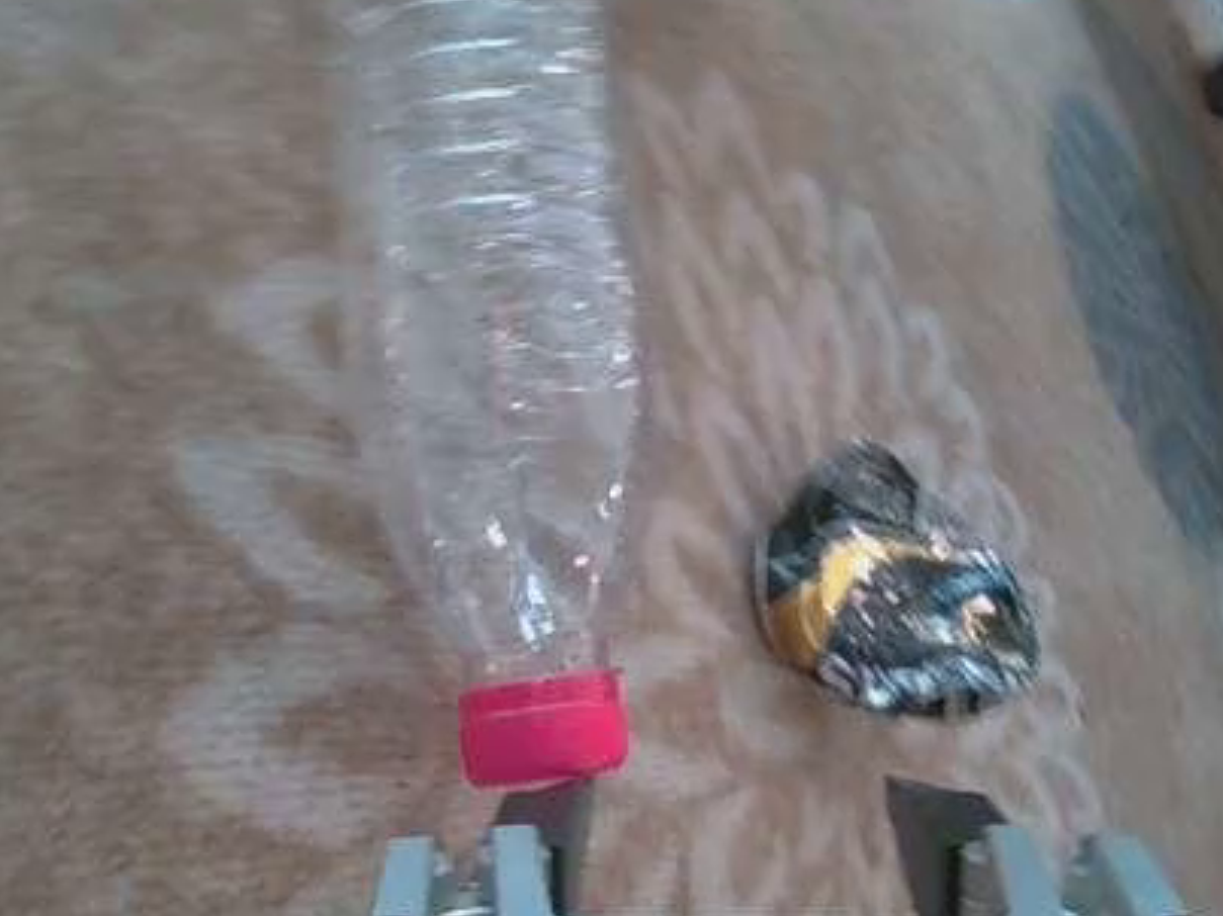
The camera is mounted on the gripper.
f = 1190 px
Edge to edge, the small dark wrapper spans 8.3cm.
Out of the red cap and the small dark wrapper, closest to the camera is the red cap.
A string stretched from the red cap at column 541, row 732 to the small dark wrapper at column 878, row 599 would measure 16.4cm.
